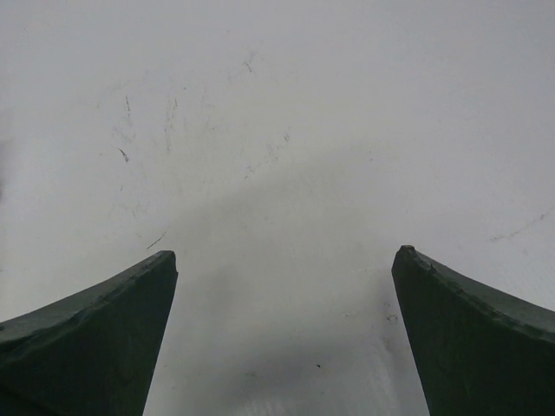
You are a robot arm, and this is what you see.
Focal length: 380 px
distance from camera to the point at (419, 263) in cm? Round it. 12
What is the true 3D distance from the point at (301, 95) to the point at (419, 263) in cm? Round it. 15
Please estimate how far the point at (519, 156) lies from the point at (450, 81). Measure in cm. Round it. 6
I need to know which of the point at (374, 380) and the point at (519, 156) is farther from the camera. point at (519, 156)
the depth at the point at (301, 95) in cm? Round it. 24
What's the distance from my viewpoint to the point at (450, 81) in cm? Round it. 23
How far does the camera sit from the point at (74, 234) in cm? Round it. 23
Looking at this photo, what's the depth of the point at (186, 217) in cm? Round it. 22
